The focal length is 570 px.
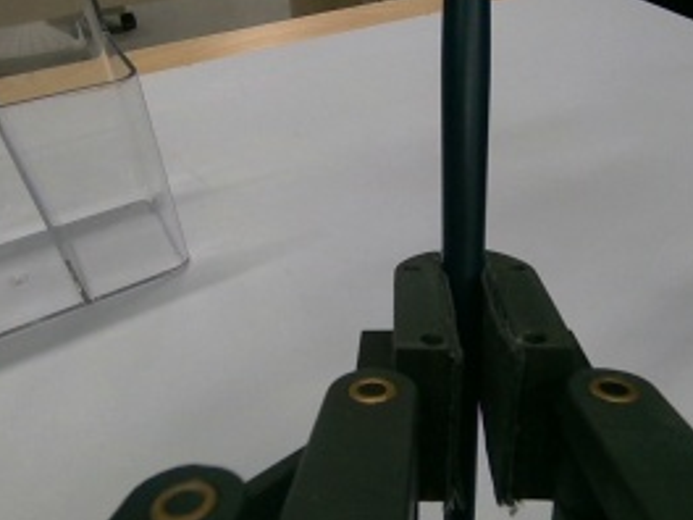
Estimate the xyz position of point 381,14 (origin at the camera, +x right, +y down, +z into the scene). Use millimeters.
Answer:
(33, -224, 522)

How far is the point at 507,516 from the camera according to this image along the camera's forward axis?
164mm

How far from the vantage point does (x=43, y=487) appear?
0.181 meters

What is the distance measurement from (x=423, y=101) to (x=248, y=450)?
9.77 inches

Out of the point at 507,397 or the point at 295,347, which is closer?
the point at 507,397

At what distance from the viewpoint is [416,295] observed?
0.277 ft

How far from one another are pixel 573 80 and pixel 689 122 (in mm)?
81

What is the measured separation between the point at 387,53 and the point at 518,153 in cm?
15.0

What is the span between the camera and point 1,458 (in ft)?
0.619

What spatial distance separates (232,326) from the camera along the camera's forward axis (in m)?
0.225

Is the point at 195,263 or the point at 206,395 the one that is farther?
the point at 195,263

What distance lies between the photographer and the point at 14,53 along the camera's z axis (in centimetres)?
22.3

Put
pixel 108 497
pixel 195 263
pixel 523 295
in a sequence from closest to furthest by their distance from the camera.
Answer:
pixel 523 295 → pixel 108 497 → pixel 195 263

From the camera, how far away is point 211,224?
272 mm

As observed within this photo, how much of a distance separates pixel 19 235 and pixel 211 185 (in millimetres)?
104

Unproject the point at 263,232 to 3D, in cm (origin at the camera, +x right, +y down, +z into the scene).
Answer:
(-3.7, -1.3, 26.6)

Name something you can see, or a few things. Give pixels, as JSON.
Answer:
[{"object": "clear organizer", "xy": [3, 200]}]

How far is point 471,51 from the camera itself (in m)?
0.077
